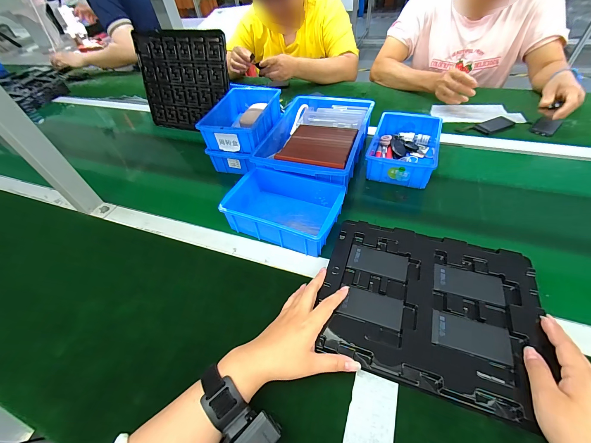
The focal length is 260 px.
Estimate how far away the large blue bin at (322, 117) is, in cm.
60.9
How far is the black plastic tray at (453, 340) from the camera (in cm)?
35.9
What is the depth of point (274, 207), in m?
0.456
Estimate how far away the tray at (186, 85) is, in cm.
73.7
